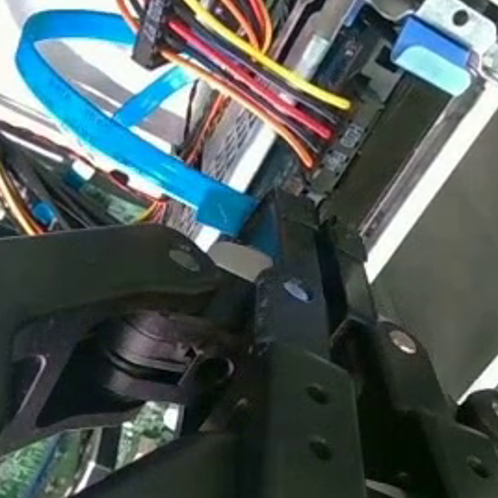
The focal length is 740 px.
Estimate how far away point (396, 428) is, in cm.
10.4
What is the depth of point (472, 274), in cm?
24.9
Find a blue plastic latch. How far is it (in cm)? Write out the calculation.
Location: (426, 52)
Edges: (399, 38), (471, 76)
Apparent size = √((471 − 399)² + (76 − 38)²) = 81 px
Real size ≈ 1.7 cm
Distance from the camera = focal length × real size ÷ apparent size = 740 × 1.7 ÷ 81 = 15.5 cm
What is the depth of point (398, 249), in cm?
31.8
